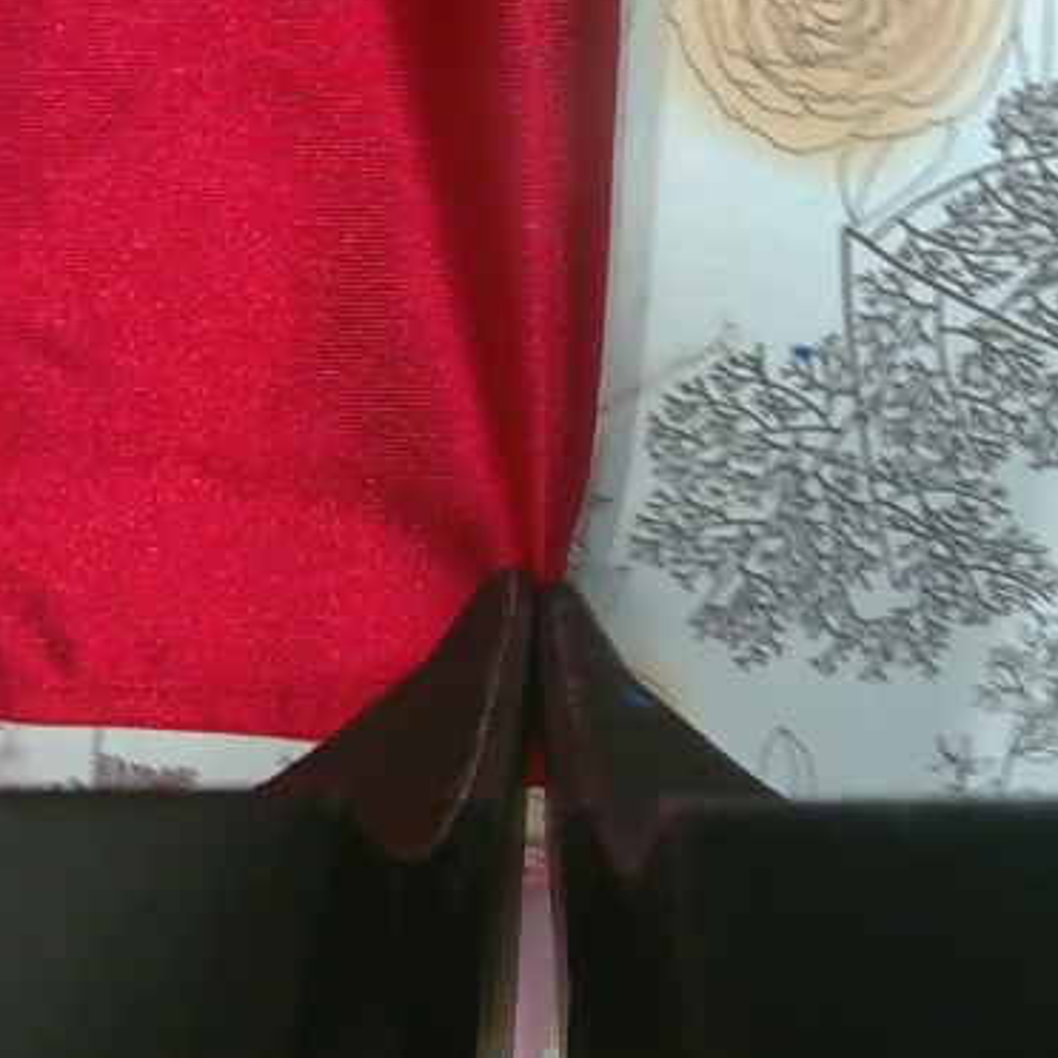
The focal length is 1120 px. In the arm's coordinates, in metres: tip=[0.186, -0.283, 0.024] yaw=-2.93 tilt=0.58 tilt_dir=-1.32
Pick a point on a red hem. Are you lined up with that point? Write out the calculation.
Red hem: at (563, 343)
Going straight down, the gripper lands at: (534, 601)
Error right in the picture: about 0.003 m
Error up in the picture: about 0.034 m
Picture right, in the arm's axes = (cos(yaw), sin(yaw)) = (cos(-2.93), sin(-2.93)) = (-0.978, -0.210)
Picture up, in the arm's axes = (-sin(yaw), cos(yaw)) = (0.210, -0.978)
Move = error right * picture right + error up * picture up = 0.003 * (-0.978, -0.210) + 0.034 * (0.210, -0.978) = (0.004, -0.034) m
Goal = tip + move = (0.186, -0.283) + (0.004, -0.034) = (0.190, -0.317) m
Distance to move = sqrt(0.004^2 + (-0.034)^2) = 0.034 m
Lined up (within 0.02 m)? 0.034 >= 0.02, so no
